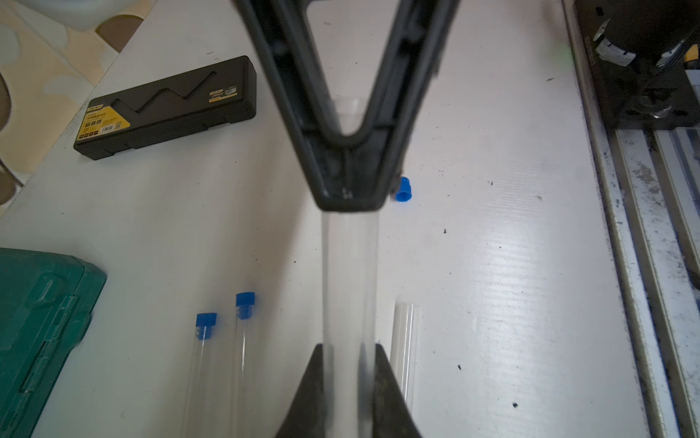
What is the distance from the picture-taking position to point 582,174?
0.226 m

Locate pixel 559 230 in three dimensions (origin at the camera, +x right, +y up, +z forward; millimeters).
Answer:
(181, -10, 210)

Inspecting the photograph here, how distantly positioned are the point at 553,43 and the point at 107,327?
0.565 m

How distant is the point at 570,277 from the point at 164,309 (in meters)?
0.362

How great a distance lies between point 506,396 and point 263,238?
237mm

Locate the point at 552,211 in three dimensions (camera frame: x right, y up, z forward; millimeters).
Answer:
(181, 6, 217)

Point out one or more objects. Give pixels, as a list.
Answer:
- clear tube [349,272]

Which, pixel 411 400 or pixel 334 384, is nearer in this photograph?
pixel 334 384

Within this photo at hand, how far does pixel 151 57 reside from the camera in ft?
1.355

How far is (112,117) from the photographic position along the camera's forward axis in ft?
1.067

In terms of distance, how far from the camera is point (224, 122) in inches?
12.53

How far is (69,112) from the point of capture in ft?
1.309

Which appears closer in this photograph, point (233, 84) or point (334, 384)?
point (334, 384)

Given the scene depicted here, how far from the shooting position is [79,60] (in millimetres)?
407

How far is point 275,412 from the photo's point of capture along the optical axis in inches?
7.55

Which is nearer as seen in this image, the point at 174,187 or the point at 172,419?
the point at 172,419

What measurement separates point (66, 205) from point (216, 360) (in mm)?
297

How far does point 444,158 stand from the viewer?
254 mm
